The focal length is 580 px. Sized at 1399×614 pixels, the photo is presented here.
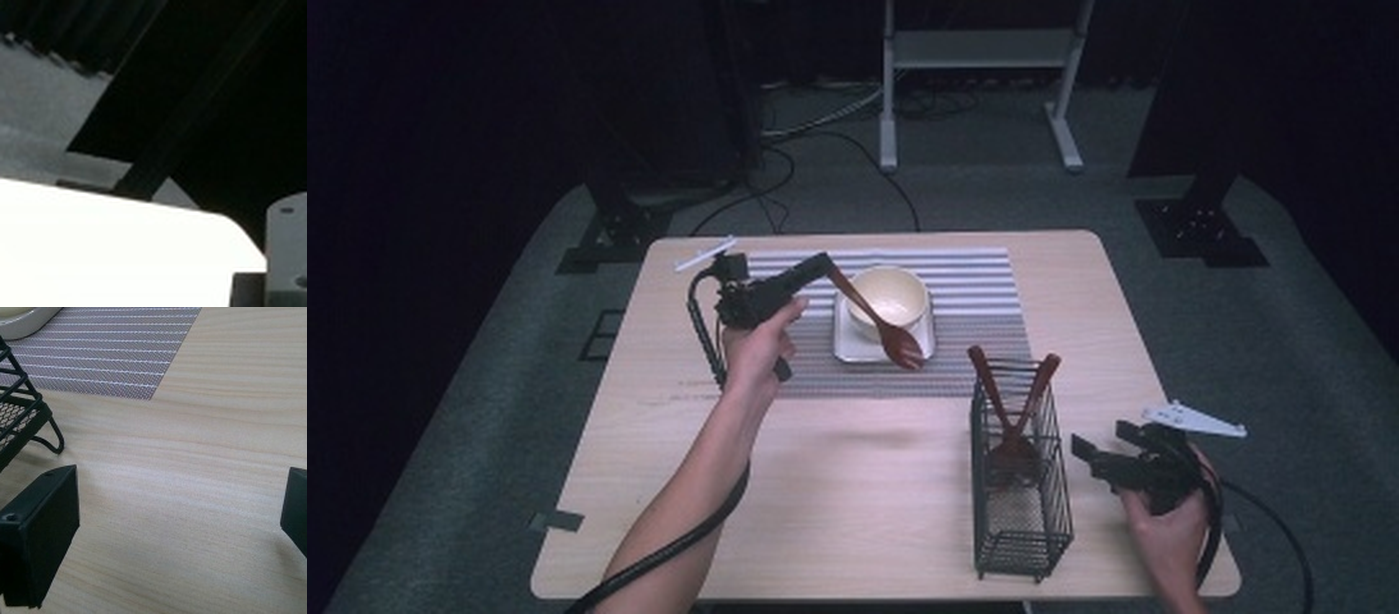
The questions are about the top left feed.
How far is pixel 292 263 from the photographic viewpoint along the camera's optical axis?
0.082m

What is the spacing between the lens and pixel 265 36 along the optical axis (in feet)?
5.240

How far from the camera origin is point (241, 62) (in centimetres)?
162.6

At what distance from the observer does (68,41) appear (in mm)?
2665

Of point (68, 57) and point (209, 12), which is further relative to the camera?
point (68, 57)

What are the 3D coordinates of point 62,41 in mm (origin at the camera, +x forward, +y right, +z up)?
(2662, -364, 471)

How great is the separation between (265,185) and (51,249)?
4.258ft

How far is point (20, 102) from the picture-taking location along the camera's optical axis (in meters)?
2.215

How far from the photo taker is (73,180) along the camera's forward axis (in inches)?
77.25

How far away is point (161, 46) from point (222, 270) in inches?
44.22

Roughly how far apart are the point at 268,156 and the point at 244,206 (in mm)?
172

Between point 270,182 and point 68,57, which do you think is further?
point 68,57

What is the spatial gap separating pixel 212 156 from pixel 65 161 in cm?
51.1

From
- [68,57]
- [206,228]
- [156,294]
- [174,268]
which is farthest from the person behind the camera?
[68,57]

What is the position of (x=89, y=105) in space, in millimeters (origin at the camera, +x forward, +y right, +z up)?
(2561, -249, 195)

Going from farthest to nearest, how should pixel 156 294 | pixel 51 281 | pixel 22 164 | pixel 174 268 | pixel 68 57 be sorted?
pixel 68 57 > pixel 22 164 > pixel 174 268 > pixel 156 294 > pixel 51 281

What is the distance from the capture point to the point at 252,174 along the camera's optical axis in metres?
1.708

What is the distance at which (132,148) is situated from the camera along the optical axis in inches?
70.51

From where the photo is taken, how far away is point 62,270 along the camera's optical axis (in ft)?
0.984

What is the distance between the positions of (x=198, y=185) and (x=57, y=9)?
109.9 centimetres

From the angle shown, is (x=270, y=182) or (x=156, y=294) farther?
(x=270, y=182)

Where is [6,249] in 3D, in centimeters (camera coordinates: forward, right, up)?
(40.4, -9.3, -6.4)

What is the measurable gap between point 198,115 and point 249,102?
16.4cm
